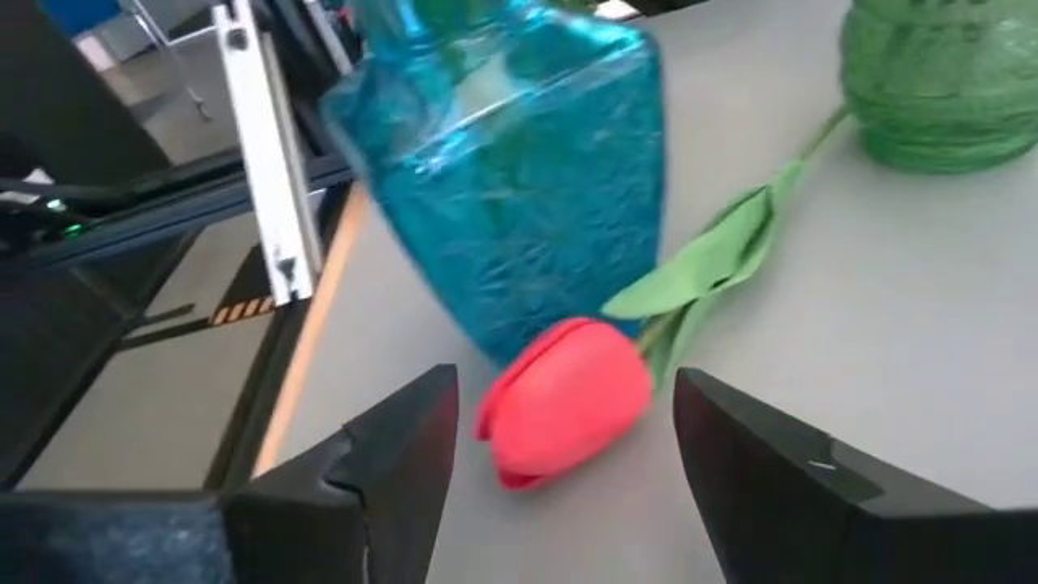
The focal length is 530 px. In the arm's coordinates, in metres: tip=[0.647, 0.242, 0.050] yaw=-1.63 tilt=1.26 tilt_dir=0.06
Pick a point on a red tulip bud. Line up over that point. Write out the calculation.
Red tulip bud: pixel (566, 399)
Spot straight below the gripper: (601, 444)
Gap right in the picture ≈ -0.004 m
Gap up in the picture ≈ 0.007 m
Picture right, in the arm's axes = (cos(yaw), sin(yaw)) = (cos(-1.63), sin(-1.63)) = (-0.059, -0.998)
Picture up, in the arm's axes = (-sin(yaw), cos(yaw)) = (0.998, -0.059)
Move = gap right × picture right + gap up × picture up = -0.004 × (-0.059, -0.998) + 0.007 × (0.998, -0.059) = (0.007, 0.004) m
Goal = tip + move = (0.647, 0.242) + (0.007, 0.004) = (0.654, 0.246) m
Distance to move = √(0.007² + 0.004²) = 0.008 m
Lined up already (within 0.02 m)? 0.008 < 0.02, so yes
